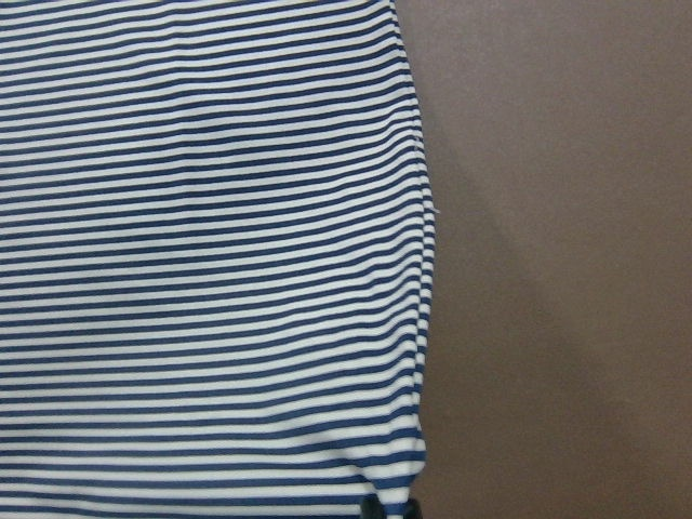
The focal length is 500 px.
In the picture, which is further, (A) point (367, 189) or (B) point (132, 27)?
(B) point (132, 27)

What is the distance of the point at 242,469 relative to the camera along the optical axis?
0.657 feet

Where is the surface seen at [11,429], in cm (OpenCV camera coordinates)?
(-15.2, 7.8, 22.5)

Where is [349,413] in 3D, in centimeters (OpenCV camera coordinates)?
(0.1, 6.1, 19.6)

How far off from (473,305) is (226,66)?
16.6cm

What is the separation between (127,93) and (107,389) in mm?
143

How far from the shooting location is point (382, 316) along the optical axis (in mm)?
210

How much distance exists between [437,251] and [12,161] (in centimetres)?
21.6

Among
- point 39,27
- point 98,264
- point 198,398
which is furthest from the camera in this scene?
point 39,27

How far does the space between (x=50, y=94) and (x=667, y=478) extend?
0.34 metres

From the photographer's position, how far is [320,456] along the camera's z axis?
197 millimetres

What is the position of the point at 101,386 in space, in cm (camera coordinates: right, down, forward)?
(-11.2, 5.9, 22.8)

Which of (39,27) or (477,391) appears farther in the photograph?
(39,27)

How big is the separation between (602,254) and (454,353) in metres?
0.08

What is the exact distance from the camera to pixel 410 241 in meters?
0.22

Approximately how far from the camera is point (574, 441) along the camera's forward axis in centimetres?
21.6

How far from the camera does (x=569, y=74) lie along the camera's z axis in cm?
23.0

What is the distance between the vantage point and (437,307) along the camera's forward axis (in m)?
0.23

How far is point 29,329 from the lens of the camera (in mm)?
238

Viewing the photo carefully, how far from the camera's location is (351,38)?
243mm

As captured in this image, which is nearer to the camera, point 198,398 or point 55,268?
point 198,398

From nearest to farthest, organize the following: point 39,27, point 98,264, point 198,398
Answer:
point 198,398 < point 98,264 < point 39,27

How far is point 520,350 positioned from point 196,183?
16.9 centimetres
